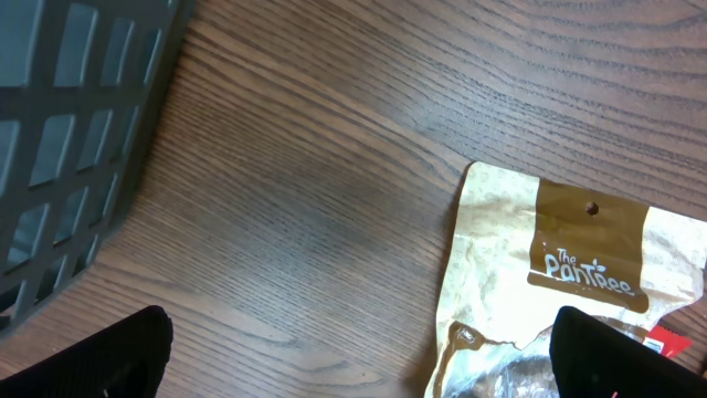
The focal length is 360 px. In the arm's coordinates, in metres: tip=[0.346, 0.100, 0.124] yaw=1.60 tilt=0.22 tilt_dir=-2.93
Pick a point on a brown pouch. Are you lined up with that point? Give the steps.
Brown pouch: pixel (560, 244)
Spot straight below the gripper: (363, 203)
Gap right in the picture ~ 0.116 m
Gap up in the picture ~ -0.017 m
Picture right, in the arm's axes = (cos(yaw), sin(yaw)) = (cos(1.60), sin(1.60)) = (-0.029, 1.000)
Picture up, in the arm's axes = (-sin(yaw), cos(yaw)) = (-1.000, -0.029)
Move = gap right * picture right + gap up * picture up = 0.116 * (-0.029, 1.000) + (-0.017) * (-1.000, -0.029) = (0.014, 0.116) m
New position = tip + move = (0.346, 0.100) + (0.014, 0.116) = (0.360, 0.216) m
Length of the move = sqrt(0.014**2 + 0.116**2) = 0.117 m
Lined up (within 0.02 m)? 0.117 >= 0.02, so no
